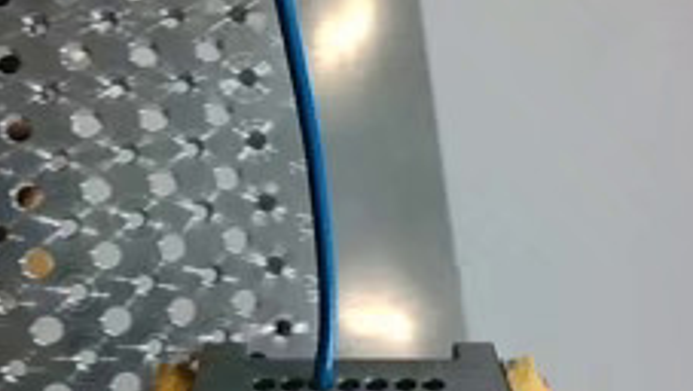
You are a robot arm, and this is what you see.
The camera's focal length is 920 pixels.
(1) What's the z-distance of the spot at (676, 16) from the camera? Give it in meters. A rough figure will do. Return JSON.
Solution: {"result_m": 0.36}
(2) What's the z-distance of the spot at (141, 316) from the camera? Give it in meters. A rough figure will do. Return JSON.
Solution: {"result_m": 0.28}
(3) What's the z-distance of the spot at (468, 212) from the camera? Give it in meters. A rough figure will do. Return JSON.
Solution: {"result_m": 0.33}
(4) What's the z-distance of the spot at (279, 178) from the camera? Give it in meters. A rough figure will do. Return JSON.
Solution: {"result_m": 0.29}
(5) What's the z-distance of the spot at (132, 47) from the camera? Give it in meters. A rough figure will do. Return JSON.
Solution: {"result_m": 0.28}
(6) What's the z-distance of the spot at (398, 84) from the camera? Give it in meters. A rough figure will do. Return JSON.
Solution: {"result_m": 0.31}
